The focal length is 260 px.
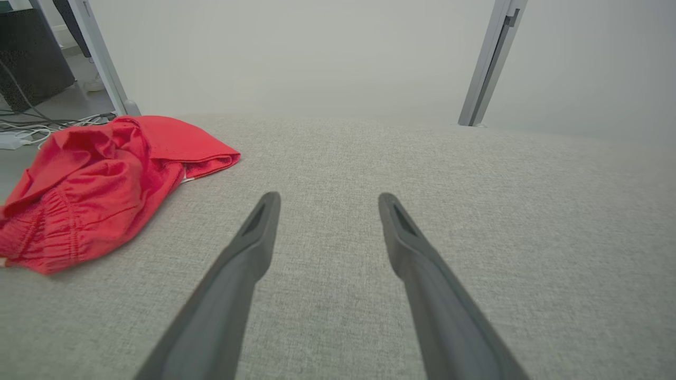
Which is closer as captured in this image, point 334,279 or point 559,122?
point 334,279

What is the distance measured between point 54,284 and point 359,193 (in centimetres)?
23.8

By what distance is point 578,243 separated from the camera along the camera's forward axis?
0.19m

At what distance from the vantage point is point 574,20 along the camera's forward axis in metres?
0.51

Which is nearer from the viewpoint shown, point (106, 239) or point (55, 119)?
point (106, 239)

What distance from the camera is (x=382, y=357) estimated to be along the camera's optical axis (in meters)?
0.14

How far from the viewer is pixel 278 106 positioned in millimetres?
719

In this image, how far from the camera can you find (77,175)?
0.19 metres

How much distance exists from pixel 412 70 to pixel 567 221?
500 mm

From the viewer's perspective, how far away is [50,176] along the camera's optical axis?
19.4 centimetres

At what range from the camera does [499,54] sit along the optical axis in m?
0.57

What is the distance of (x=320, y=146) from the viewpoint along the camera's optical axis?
0.32 metres

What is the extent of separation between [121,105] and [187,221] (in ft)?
2.80

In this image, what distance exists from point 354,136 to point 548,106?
0.58 m

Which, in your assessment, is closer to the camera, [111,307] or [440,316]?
[440,316]

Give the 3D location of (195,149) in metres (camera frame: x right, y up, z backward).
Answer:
(-0.150, 0.035, -0.268)

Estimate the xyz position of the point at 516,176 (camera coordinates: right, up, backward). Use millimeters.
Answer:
(185, 6, -264)

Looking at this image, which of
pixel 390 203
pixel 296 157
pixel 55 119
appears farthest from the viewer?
pixel 55 119

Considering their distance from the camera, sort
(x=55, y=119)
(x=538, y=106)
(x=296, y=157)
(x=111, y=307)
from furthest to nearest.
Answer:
(x=55, y=119) > (x=538, y=106) > (x=296, y=157) > (x=111, y=307)

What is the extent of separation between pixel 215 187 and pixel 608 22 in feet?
2.64

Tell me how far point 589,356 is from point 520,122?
0.67 metres

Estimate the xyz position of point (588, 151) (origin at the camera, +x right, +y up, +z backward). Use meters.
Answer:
(0.324, 0.040, -0.321)

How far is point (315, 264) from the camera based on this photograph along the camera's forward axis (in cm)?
18.1
